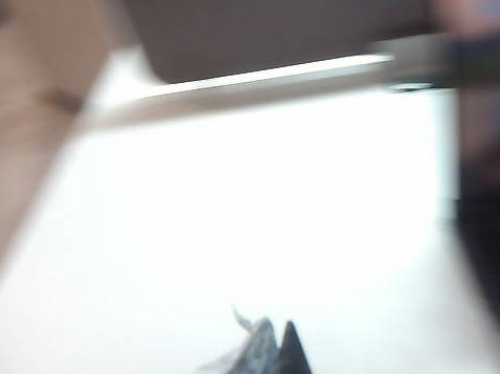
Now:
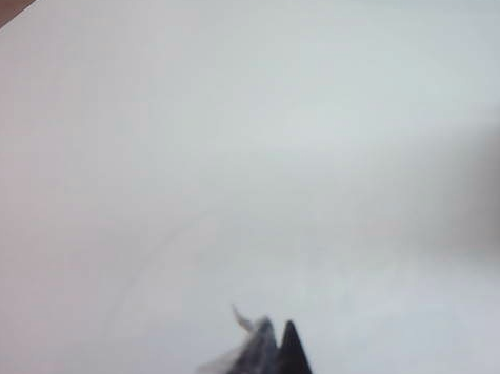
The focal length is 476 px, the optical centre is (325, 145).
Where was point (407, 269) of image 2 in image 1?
out of view
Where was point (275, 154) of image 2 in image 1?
[255, 308]
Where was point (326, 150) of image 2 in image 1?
[294, 296]
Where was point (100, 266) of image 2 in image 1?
out of view
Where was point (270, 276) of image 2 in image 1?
out of view
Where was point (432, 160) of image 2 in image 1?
[375, 289]
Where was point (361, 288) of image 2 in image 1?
out of view
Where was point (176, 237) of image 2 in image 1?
out of view
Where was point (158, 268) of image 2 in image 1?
out of view
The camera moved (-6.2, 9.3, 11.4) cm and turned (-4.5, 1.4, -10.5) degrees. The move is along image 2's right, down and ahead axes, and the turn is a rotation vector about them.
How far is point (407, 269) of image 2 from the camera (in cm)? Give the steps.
In image 1: out of view, so can't triangulate
Depth ≈ 26.2 cm
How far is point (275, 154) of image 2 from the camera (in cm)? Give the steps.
In image 1: (255, 308)
Lens distortion: small
Corrected for the turn = (255, 308) rotated by (4.5, -1.4, 10.5) degrees = (220, 252)
Parallax in y = 252 − 154 = 98 px
Pixels from centre = 252 − 145 = 107 px
Depth = (focal length × move down − pixels from centre × move ahead) / parallax = (476 × 9.3 − 107 × 11.4) / 98 = (4426.8 − 1219.8) / 98 = 3207 / 98 = 32.7 cm
